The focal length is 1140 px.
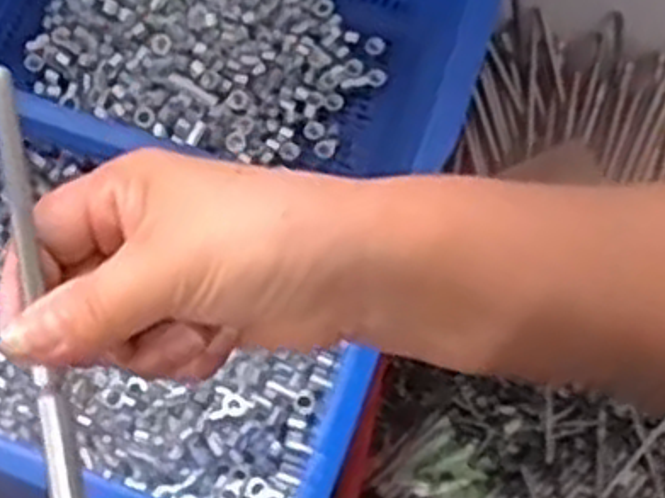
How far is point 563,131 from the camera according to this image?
2.875 feet

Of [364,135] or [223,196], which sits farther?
[364,135]

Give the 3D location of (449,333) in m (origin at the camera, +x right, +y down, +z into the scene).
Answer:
(0.038, 0.028, 0.392)

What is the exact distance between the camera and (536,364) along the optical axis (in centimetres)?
40.5

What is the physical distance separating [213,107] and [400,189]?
1.150ft

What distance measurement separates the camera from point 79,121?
0.612m

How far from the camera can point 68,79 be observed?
0.713 m

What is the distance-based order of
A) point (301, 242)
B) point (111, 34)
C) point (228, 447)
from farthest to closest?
point (111, 34) > point (228, 447) > point (301, 242)

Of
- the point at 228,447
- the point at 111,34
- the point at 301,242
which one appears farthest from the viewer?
the point at 111,34

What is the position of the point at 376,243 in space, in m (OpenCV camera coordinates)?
(0.013, -0.002, 0.364)

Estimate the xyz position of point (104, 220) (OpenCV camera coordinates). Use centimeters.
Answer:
(-7.5, -0.9, 37.2)

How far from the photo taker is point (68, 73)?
2.339 feet

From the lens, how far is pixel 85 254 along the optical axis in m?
0.379

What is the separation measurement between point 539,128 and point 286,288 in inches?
21.75

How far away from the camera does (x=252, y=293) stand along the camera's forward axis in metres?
0.359

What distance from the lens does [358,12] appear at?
0.765 meters

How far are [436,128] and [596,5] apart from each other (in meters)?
0.183

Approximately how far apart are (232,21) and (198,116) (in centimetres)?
7.0

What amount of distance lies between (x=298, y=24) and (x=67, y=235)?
1.356 ft

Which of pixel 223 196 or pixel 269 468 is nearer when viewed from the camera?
pixel 223 196

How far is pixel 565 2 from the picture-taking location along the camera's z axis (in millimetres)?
814

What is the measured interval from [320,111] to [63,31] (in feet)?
0.573
